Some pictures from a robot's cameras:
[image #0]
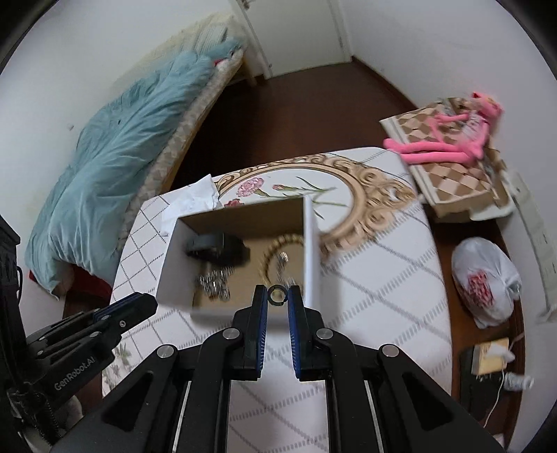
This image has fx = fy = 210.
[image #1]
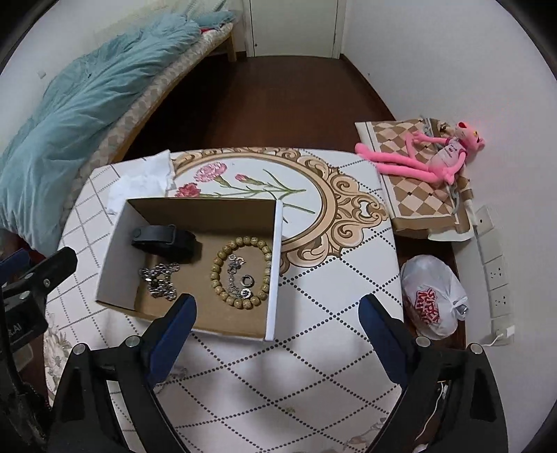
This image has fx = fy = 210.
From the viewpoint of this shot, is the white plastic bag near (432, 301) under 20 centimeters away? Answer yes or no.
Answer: no
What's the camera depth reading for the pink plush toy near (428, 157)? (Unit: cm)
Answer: roughly 61.3 centimeters
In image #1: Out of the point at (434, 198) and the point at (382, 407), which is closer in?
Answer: the point at (382, 407)
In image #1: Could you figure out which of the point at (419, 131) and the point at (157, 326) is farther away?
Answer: the point at (419, 131)
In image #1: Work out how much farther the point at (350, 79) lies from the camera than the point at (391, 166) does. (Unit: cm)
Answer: roughly 74.9 centimeters
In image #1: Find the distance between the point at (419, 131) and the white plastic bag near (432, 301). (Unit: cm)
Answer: roughly 60.9 centimeters
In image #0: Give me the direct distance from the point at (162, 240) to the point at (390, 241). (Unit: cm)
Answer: roughly 37.6 centimeters
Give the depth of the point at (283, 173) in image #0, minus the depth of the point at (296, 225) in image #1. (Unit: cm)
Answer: 8.5 centimeters
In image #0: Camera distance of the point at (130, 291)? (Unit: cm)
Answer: roughly 33.2 centimeters
